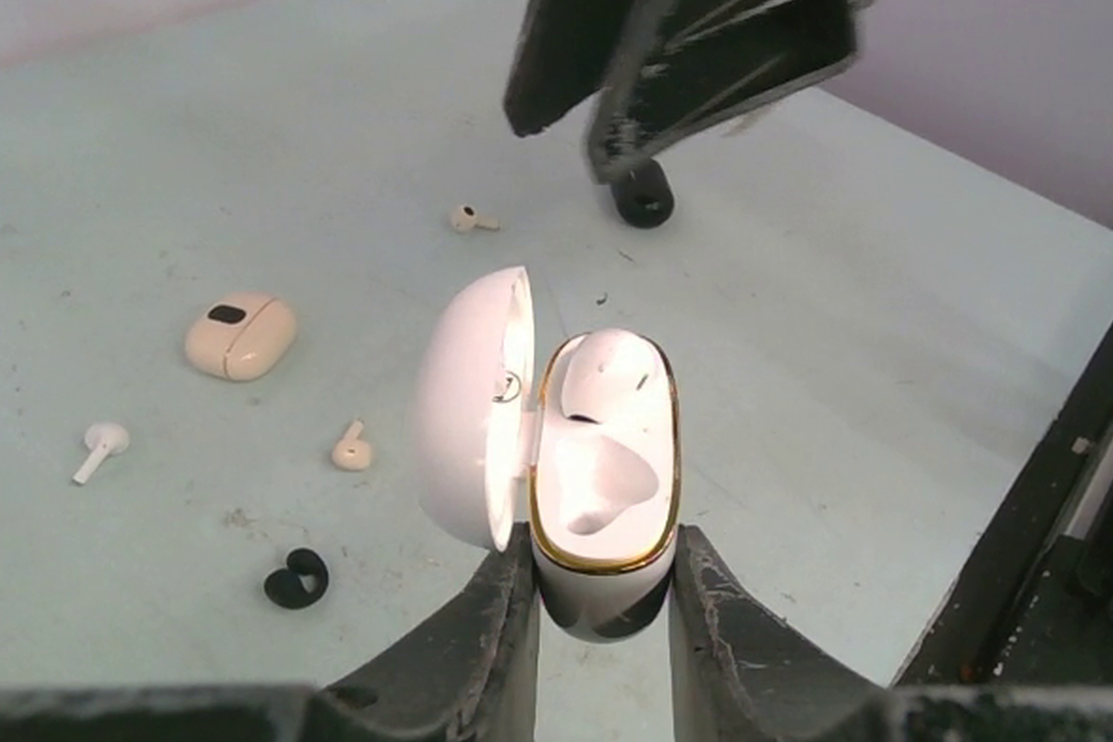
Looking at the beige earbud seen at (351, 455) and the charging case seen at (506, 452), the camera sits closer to the charging case.
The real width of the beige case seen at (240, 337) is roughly 52 millimetres.
